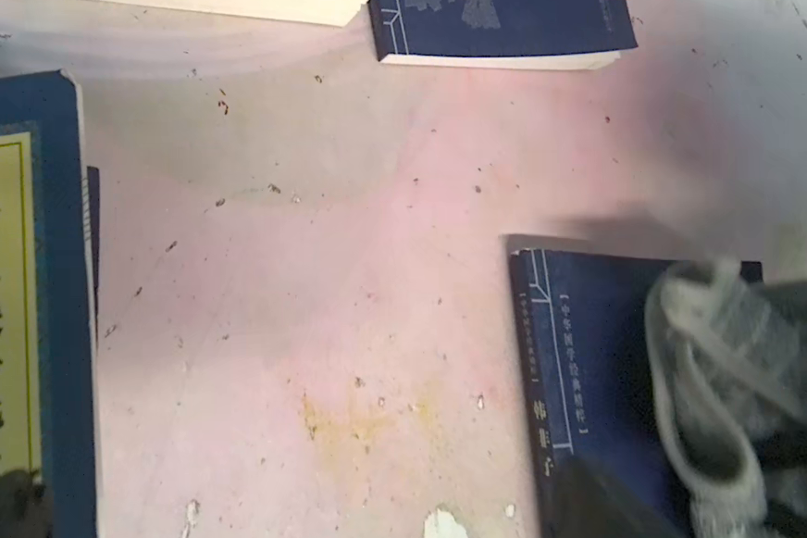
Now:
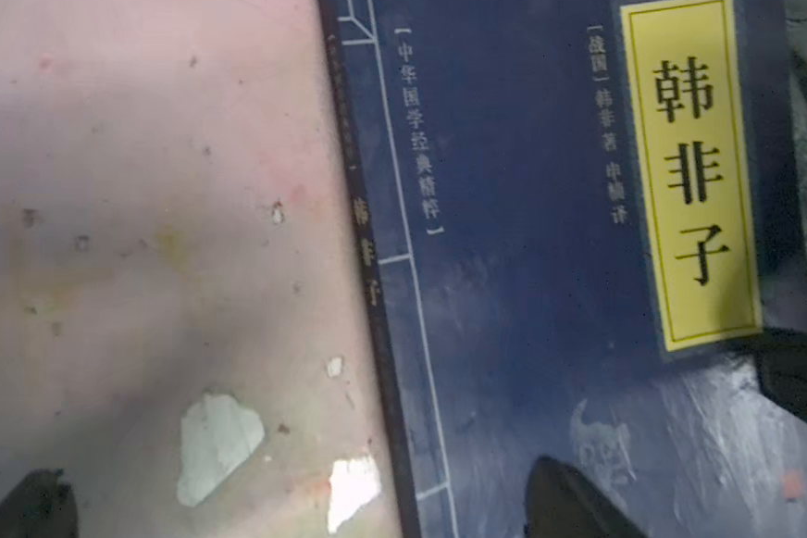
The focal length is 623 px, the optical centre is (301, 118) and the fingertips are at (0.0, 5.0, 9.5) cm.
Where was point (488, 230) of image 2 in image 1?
[612, 435]
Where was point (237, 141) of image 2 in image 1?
[460, 352]
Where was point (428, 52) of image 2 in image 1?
[577, 311]
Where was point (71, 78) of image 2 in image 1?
[380, 305]
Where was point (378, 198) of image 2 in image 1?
[552, 403]
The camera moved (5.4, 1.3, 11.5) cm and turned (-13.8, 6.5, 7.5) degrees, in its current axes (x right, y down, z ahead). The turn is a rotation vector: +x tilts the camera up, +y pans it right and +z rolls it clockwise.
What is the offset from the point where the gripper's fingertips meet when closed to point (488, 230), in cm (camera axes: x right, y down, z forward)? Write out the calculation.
Same point in image 1: (612, 435)
Lens distortion: small, but non-square pixels can throw off triangulation
Depth ≈ 15.3 cm
Right of the camera ≈ 4.6 cm
Down from the camera ≈ 2.6 cm
Offset = (right, down, depth) − fingertips = (4.6, 2.6, 15.3) − (0.0, 5.0, 9.5) = (4.6, -2.4, 5.8) cm
Would the fingertips close on that exact spot? no
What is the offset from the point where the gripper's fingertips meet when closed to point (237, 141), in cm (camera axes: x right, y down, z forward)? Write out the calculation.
Same point in image 1: (460, 352)
Lens distortion: small
With the camera's turn undone = (460, 352) rotated by (13.8, -6.5, -7.5) degrees = (397, 173)
Parallax in x = 397 − 237 = 160 px
Pixels from centre = 397 − 301 = 96 px
Depth = (focal length × move right − pixels from centre × move ahead) ÷ parallax = (623 × 5.4 − 96 × 11.5) ÷ 160 = (3364.2 − 1104) ÷ 160 = 2260.2 ÷ 160 = 14.1 cm
Right of the camera = (x − centre x) × depth ÷ focal length = (237 − 301) × 14.1 ÷ 623 = -1.4 cm
Down from the camera = (y − centre y) × depth ÷ focal length = (141 − 118) × 14.1 ÷ 623 = 0.5 cm
Offset = (right, down, depth) − fingertips = (-1.4, 0.5, 14.1) − (0.0, 5.0, 9.5) = (-1.4, -4.5, 4.6) cm
Would the fingertips close on that exact spot? no
